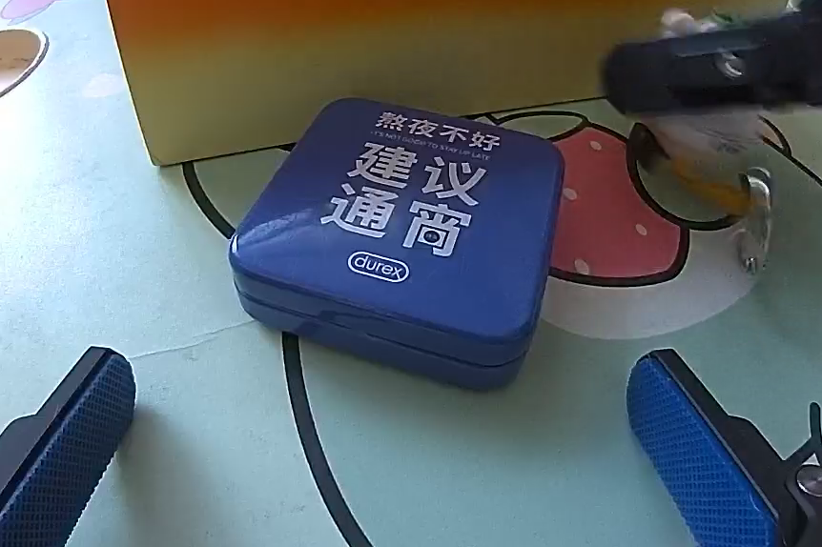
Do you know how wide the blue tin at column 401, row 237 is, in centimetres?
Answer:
6.6 centimetres or so.
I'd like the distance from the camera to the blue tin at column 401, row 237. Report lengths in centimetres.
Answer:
12.3 centimetres or so.
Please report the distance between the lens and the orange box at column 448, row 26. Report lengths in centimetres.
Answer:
It's 16.4 centimetres away.
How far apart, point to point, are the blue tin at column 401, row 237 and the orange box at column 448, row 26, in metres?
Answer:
About 0.073 metres, straight-line.
